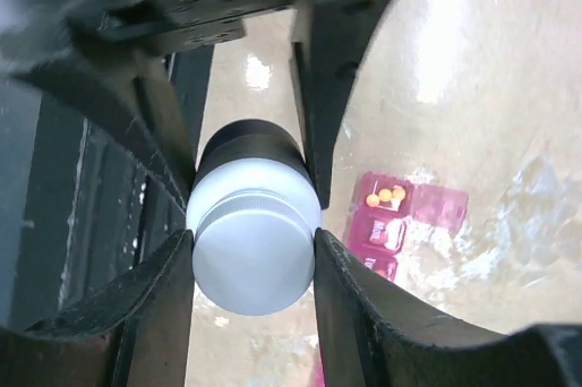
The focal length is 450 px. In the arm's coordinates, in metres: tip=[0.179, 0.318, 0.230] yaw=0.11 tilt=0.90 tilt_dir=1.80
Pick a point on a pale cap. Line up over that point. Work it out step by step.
Pale cap: at (251, 267)
Where the gripper would land: (255, 239)
Gap right in the picture ≈ 0.001 m
Gap up in the picture ≈ -0.008 m
Picture right, in the arm's axes = (cos(yaw), sin(yaw)) = (cos(0.11), sin(0.11)) = (0.994, 0.110)
Picture up, in the arm's axes = (-sin(yaw), cos(yaw)) = (-0.110, 0.994)
Move = gap right × picture right + gap up × picture up = 0.001 × (0.994, 0.110) + (-0.008) × (-0.110, 0.994) = (0.002, -0.008) m
New position = tip + move = (0.179, 0.318) + (0.002, -0.008) = (0.181, 0.310) m
Distance to move = √(0.002² + (-0.008)²) = 0.008 m
Lined up to begin with (within 0.02 m)? 0.008 < 0.02, so yes
